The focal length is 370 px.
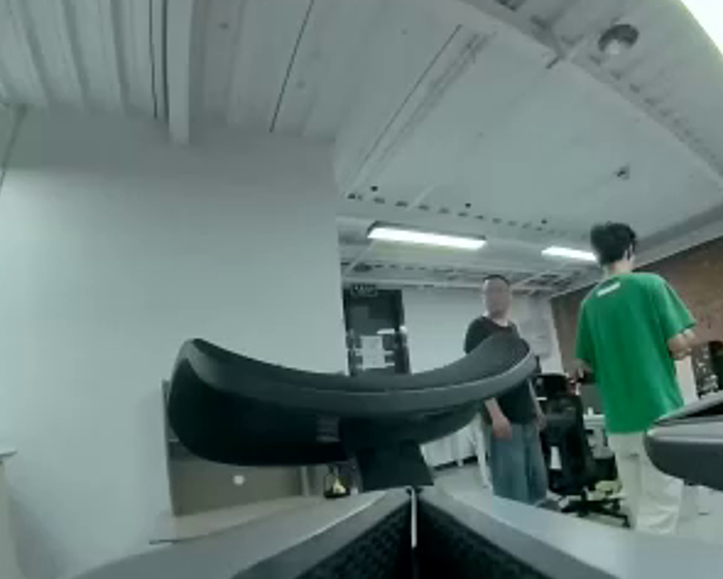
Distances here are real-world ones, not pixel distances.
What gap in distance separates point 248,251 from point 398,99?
4.274ft

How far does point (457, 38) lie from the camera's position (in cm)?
176.2

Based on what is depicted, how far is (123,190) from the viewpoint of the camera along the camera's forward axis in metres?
1.87

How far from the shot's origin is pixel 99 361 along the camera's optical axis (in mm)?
1572

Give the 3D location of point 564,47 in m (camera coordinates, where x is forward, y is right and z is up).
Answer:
(1.667, 1.074, 1.368)

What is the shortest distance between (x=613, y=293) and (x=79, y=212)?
2.60 m

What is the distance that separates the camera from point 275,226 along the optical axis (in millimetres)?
2146

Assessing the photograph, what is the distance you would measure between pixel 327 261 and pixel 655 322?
1.72 meters

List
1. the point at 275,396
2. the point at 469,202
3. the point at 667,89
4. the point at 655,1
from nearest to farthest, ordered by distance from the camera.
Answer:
the point at 275,396, the point at 655,1, the point at 667,89, the point at 469,202

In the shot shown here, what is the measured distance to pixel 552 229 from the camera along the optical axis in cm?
416.8

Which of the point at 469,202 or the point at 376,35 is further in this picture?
the point at 469,202

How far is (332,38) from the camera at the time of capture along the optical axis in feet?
5.73

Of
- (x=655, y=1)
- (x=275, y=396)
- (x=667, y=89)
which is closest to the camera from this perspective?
(x=275, y=396)

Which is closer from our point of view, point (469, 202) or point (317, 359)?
point (317, 359)

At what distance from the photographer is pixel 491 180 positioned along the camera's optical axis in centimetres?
312.4

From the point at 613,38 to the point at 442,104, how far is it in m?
1.15

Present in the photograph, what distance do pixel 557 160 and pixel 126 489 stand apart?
12.087 ft

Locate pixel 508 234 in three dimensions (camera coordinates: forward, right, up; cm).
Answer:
(396.3, 165.3, 64.7)

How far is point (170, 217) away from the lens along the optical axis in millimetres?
1928

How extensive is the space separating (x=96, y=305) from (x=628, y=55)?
128.91 inches

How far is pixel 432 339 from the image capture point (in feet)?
17.35

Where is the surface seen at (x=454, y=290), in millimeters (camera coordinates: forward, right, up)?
(5606, 1440, -10)

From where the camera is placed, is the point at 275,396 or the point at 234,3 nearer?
the point at 275,396
